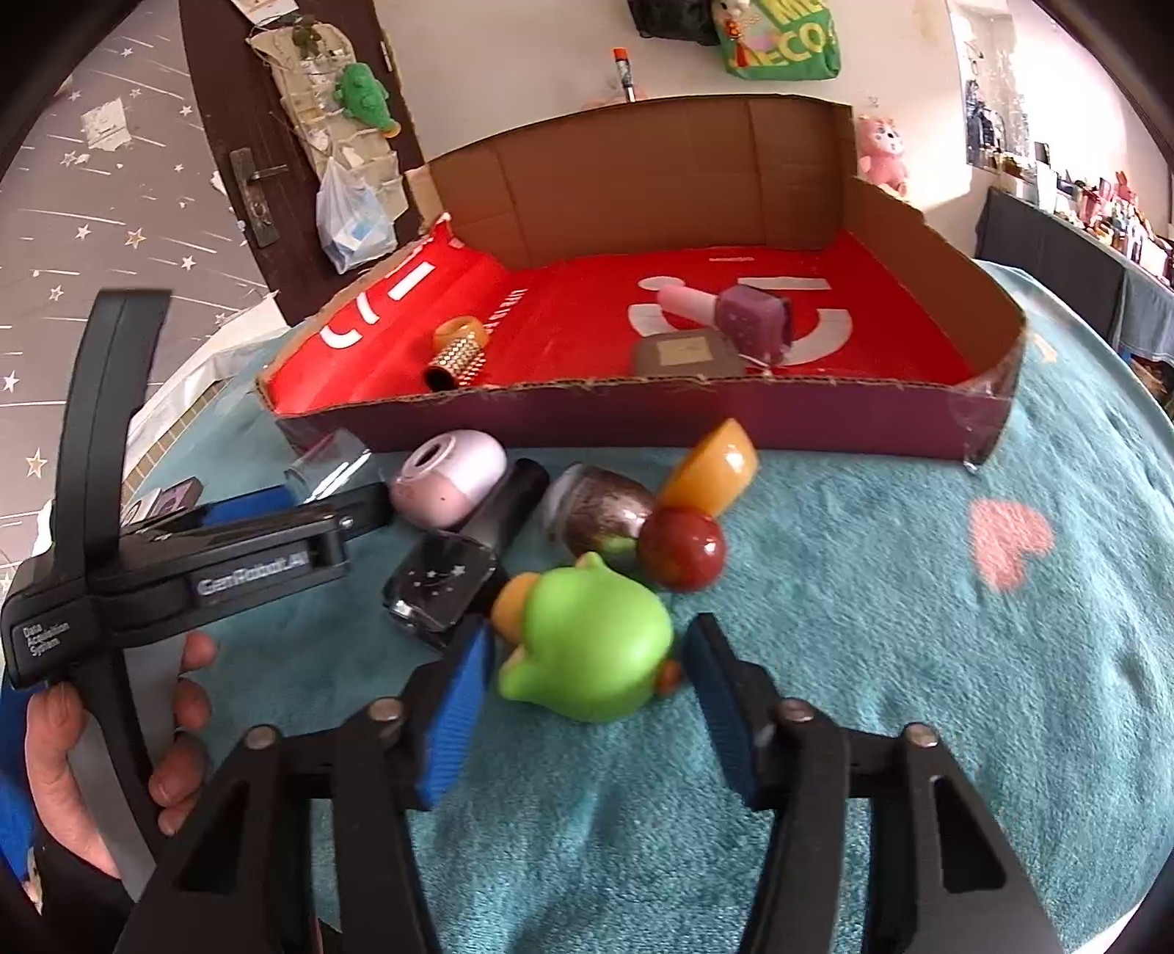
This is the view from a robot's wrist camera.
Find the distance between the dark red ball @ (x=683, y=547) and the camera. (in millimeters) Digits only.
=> 123
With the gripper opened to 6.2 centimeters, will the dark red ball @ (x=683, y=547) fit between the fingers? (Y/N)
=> Y
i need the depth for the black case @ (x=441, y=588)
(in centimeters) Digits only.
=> 13.4
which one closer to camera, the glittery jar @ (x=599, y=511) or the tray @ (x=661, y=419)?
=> glittery jar
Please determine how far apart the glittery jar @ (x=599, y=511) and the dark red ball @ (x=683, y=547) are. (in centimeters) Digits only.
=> 2.8
